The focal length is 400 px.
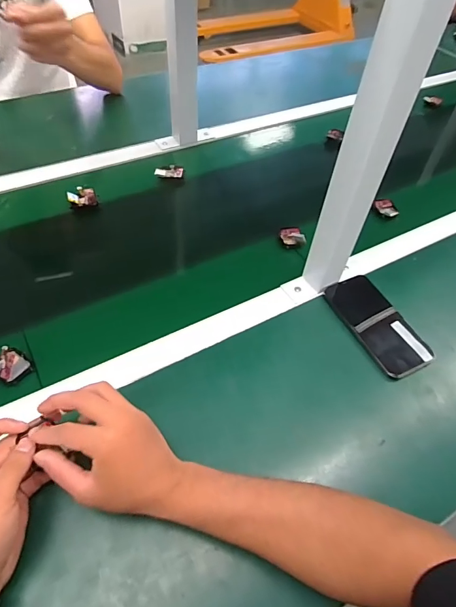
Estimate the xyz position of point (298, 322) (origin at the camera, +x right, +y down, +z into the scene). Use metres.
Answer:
(0.095, 0.026, 0.533)

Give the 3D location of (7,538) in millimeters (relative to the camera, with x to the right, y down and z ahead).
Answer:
(-178, 190, 318)

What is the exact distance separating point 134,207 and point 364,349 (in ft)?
2.464

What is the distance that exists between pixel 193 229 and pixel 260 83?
1.224m

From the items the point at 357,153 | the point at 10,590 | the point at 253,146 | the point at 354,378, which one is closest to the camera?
the point at 10,590

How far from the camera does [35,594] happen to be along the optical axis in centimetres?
33.0

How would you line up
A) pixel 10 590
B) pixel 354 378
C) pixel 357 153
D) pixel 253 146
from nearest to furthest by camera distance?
pixel 10 590
pixel 357 153
pixel 354 378
pixel 253 146

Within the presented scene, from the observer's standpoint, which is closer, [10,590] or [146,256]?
[10,590]

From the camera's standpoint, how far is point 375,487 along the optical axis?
41.9cm

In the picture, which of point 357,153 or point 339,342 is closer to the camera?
point 357,153

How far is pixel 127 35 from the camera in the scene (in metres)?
2.312

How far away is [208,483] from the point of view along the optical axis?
344mm

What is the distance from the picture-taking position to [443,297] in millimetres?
580

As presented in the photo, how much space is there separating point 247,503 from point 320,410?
158mm

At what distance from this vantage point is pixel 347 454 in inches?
16.83

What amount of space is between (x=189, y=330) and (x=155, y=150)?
1.398 feet

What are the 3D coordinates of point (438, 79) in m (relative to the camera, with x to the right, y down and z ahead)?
(0.610, -0.649, 1.151)

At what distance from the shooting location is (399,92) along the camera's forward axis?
14.08 inches

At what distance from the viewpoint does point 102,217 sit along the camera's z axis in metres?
1.061

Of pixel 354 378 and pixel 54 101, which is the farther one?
pixel 54 101

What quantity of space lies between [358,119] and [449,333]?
32.3cm

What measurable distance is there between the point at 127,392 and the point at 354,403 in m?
0.265

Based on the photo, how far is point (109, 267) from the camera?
3.687ft
